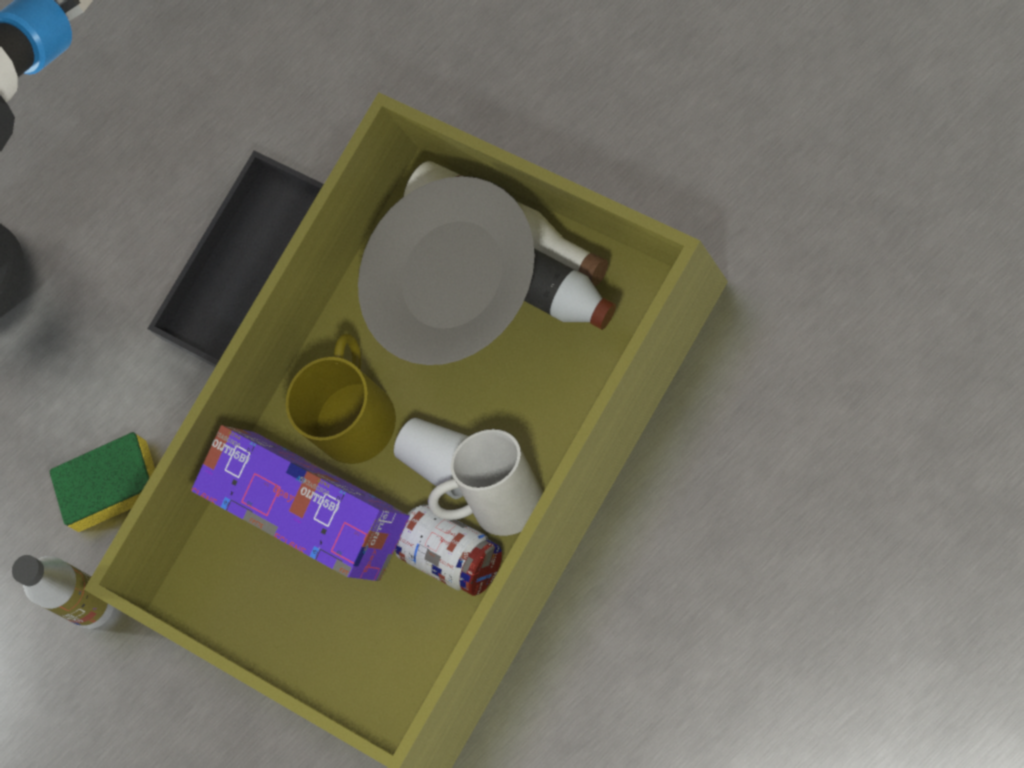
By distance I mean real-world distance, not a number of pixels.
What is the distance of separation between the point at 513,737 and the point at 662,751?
0.155m

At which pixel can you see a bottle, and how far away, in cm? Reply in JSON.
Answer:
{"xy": [566, 293], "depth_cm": 281.9}

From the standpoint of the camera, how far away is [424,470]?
2.841 meters

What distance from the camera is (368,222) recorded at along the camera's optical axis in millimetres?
2992

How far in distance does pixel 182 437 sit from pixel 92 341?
263 millimetres

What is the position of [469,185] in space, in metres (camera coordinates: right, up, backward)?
(-0.044, 0.204, -2.858)

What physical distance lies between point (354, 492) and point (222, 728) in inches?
11.74

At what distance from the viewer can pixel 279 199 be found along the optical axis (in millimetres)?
3049

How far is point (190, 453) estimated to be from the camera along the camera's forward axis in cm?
288.2

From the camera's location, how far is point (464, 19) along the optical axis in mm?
3052

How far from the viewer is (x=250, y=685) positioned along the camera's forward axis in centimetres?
275.2

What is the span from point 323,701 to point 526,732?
221 mm

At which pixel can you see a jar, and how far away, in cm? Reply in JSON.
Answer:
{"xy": [449, 551], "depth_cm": 279.1}

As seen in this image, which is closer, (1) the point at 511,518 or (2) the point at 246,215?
(1) the point at 511,518

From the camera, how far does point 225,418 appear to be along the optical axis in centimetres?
291.2

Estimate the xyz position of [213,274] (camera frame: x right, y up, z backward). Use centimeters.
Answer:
(-32.7, 12.0, -304.5)

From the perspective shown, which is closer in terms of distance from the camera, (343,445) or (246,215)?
(343,445)

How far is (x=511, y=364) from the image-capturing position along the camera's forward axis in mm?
2903
